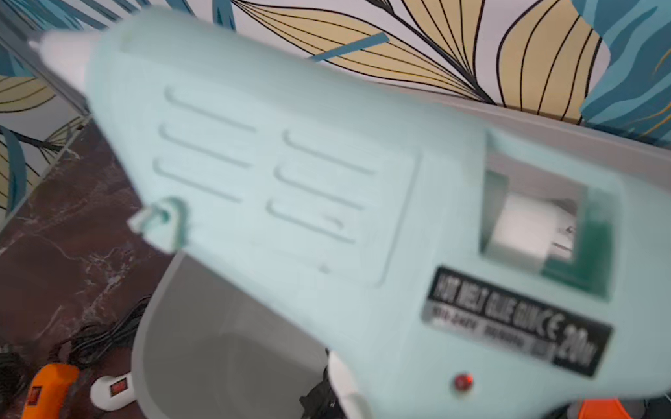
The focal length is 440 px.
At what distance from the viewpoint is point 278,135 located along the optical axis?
0.221ft

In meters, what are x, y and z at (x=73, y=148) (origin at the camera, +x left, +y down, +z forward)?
(0.338, -0.076, 0.681)

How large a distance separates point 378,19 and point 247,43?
0.341 m

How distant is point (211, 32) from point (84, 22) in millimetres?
617

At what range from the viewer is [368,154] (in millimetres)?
64

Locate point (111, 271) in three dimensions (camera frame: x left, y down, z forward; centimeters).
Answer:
(23.7, 6.5, 55.1)

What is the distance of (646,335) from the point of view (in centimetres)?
5.5

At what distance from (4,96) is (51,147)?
0.083 m

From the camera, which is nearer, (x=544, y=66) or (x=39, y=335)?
(x=544, y=66)

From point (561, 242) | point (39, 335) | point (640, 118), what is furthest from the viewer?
point (39, 335)

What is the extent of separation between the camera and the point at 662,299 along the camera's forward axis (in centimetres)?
5.5

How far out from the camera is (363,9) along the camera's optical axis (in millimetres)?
384

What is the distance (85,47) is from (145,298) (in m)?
0.451

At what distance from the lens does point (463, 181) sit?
61 millimetres

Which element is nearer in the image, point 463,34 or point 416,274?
point 416,274

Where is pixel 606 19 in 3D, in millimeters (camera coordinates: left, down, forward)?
(-195, -129, 283)

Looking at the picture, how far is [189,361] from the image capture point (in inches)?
16.17

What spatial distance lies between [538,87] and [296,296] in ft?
1.175

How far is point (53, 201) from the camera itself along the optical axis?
63.7cm

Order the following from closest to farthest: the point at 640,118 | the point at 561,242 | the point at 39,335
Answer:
the point at 561,242, the point at 640,118, the point at 39,335

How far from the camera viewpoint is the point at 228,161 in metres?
0.069

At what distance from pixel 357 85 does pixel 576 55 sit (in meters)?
0.324

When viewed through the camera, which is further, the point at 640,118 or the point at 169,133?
the point at 640,118
